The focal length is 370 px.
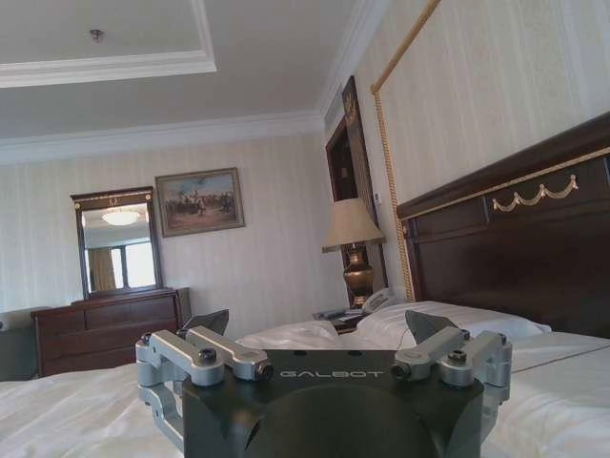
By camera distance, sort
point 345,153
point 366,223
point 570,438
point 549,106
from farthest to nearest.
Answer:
point 345,153, point 366,223, point 549,106, point 570,438

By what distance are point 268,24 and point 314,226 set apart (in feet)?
6.27

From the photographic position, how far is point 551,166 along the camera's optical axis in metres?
1.02

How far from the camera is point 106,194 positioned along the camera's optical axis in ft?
11.31

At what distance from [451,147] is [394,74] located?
0.70 metres

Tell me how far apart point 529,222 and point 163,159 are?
3.28m

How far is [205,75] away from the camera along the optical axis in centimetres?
285.4

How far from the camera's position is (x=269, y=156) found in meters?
3.77

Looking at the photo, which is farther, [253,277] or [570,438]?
[253,277]

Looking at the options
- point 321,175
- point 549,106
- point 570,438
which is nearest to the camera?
point 570,438

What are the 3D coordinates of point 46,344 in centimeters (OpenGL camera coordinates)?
(-200.0, -89.2, -290.6)

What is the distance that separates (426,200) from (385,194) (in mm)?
671

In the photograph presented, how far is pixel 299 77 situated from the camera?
10.209 feet

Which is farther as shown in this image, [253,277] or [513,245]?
[253,277]

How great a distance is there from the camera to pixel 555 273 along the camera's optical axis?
107.8cm

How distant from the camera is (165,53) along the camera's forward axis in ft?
8.76

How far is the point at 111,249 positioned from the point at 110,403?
2.66 metres

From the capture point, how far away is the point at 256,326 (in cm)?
358.2

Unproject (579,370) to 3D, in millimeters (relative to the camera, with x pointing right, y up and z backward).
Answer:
(511, -255, -677)

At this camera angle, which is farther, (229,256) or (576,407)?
(229,256)

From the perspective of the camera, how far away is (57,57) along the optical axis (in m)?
2.53

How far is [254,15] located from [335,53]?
0.79 meters

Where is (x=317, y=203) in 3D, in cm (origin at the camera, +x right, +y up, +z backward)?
(17.3, 28.1, -379.1)
